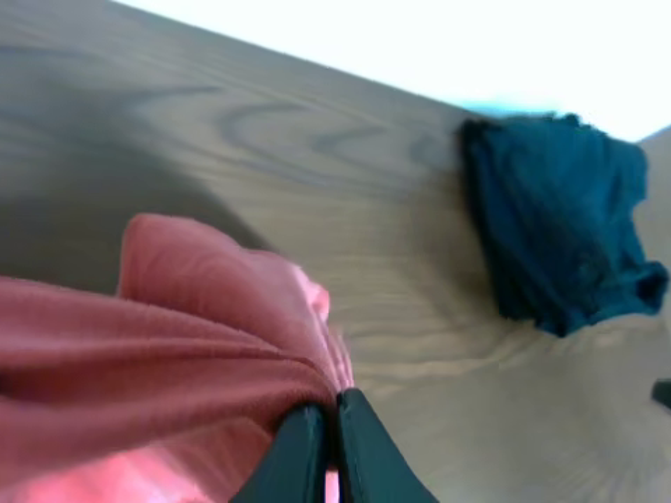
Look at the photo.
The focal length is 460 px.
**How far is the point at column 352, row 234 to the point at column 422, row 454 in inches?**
8.5 inches.

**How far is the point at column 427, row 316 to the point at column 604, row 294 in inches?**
8.0 inches.

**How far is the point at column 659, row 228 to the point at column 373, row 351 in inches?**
27.2 inches.

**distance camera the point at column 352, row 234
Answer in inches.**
17.7 inches.

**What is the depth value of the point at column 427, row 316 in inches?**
18.7 inches.

